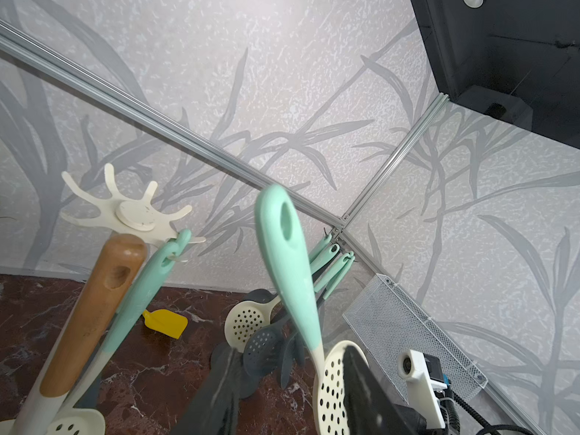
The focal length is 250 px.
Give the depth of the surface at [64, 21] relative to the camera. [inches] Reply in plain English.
I'd estimate 14.5 in.

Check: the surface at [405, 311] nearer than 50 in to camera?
Yes.

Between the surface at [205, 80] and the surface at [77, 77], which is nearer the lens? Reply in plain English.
It's the surface at [77, 77].

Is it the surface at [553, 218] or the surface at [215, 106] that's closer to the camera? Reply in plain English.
The closer one is the surface at [215, 106].

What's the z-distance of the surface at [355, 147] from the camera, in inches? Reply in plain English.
Approximately 32.8 in.

